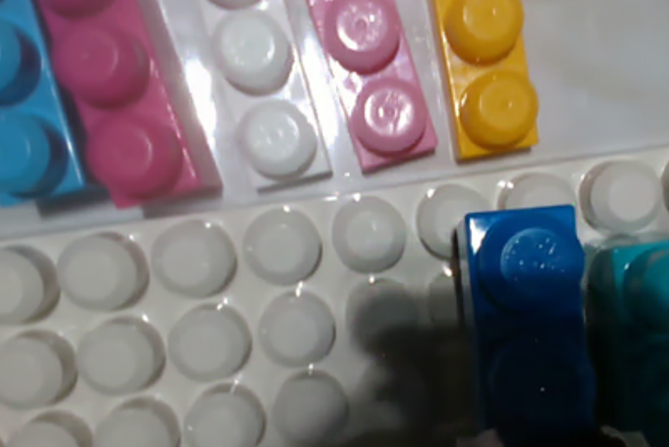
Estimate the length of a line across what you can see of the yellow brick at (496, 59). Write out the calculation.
Actual span ≈ 2.9 cm
Endpoints: (446, 67), (524, 55)
Apparent span = √((524 − 446)² + (67 − 55)²) = 79 px
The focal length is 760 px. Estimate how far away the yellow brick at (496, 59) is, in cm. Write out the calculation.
Depth = focal length × actual span / apparent span = 760 × 2.9 / 79 = 27.9 cm
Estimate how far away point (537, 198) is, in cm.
27.5
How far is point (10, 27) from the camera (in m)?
0.241
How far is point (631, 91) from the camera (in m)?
0.311
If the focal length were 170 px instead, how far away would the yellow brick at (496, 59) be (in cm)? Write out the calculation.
Depth = focal length × actual span / apparent span = 170 × 2.9 / 79 = 6.2 cm
